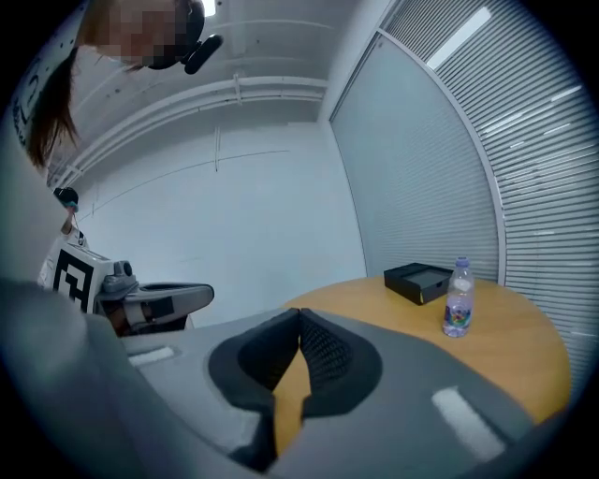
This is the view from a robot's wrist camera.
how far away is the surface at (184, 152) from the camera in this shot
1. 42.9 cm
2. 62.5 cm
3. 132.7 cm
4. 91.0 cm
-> 3
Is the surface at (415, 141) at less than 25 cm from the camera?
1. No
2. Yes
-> 1
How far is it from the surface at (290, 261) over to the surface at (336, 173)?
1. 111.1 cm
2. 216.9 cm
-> 1
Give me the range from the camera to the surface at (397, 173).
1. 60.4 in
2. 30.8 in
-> 2
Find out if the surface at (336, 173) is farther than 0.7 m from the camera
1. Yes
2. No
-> 1
